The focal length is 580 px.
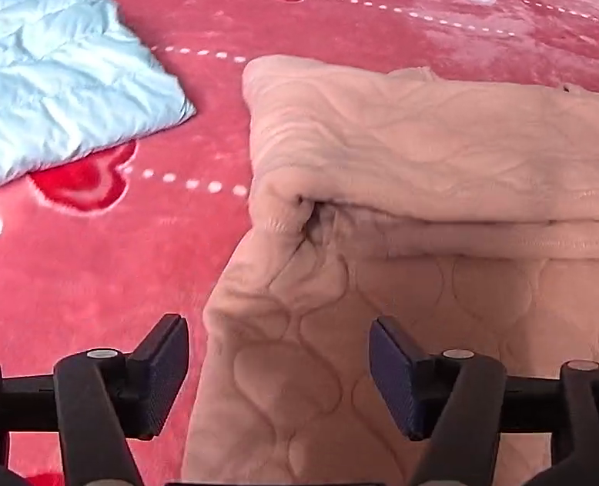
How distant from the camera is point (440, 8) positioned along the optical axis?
517mm

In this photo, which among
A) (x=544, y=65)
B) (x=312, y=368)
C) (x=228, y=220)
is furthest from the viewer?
(x=544, y=65)

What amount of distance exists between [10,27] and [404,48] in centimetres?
29.9

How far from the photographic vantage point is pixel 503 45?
468mm

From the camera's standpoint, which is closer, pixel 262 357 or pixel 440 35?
pixel 262 357

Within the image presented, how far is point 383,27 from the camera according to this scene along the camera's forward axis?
18.25 inches

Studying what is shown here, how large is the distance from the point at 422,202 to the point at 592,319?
0.098 meters

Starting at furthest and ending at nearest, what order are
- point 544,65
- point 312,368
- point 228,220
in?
point 544,65
point 228,220
point 312,368

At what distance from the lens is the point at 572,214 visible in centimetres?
25.8

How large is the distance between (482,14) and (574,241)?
13.71 inches

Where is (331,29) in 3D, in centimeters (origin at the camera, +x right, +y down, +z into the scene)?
(2.7, -17.6, 44.9)

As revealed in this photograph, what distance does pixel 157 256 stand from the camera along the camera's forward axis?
27.2cm

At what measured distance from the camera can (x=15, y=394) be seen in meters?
0.088

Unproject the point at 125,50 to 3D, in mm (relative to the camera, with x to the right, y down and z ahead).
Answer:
(-106, -117, 325)

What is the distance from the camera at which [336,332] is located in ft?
0.745

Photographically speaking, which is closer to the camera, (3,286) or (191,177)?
(3,286)

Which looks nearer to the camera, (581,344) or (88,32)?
(581,344)

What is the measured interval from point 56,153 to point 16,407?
242mm

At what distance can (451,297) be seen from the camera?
0.243 m

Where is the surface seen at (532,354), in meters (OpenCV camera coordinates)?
(0.098, 0.049, 0.226)

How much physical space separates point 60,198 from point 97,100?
61 millimetres

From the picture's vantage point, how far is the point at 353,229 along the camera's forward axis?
25.4 cm

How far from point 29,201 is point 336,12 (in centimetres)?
32.2
